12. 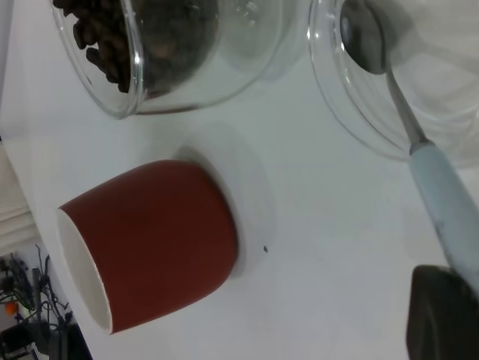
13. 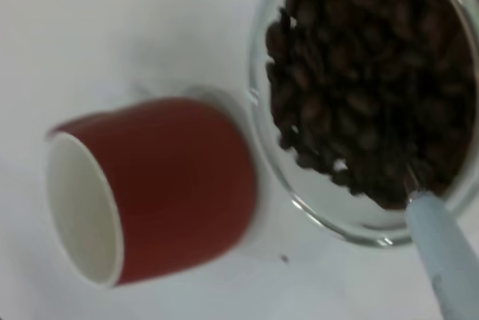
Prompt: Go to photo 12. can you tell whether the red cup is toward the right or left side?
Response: Left

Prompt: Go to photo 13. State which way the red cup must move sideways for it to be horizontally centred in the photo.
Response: Right

